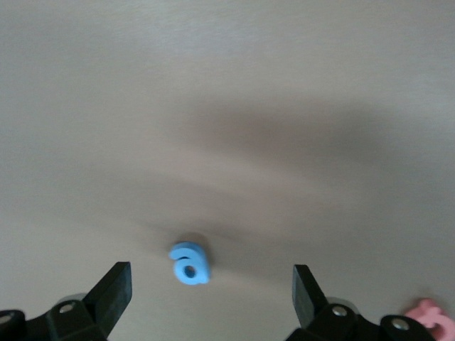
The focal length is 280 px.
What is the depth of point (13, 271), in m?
0.237
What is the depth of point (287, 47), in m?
0.155
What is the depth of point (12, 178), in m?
0.206
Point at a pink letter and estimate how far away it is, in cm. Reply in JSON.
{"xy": [429, 315], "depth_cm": 19.2}
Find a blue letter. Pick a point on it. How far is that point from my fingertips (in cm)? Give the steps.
Where the fingertips would meet: at (212, 277), depth ≈ 16.4 cm
Blue letter: at (190, 263), depth ≈ 20.2 cm
Forward = object depth - fingertip depth = 20.2 - 16.4 = 3.8 cm
Right of the fingertips ≈ -1.8 cm
Down from the fingertips ≈ 0.4 cm
Distance = √(forward² + right² + down²) = √(3.8² + (-1.8)² + 0.4²) = 4.2 cm
